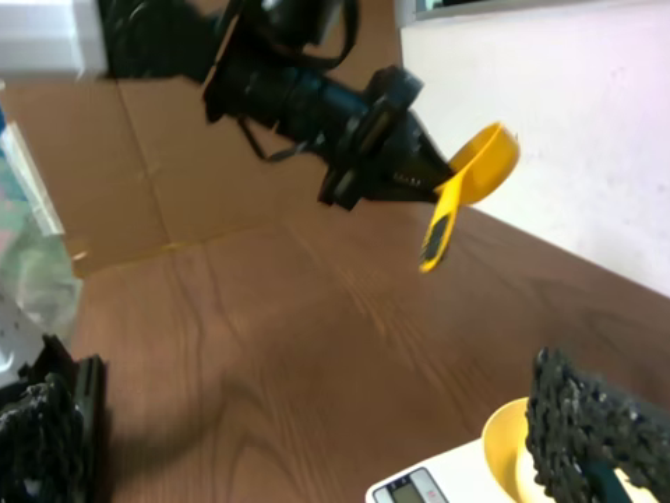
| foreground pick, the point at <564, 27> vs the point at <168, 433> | the point at <168, 433> |
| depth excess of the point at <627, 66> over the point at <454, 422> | 3.9 inches |
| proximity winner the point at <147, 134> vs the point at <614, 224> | the point at <614, 224> |
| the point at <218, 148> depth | 36.9 inches |
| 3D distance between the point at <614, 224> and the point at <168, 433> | 25.7 inches |
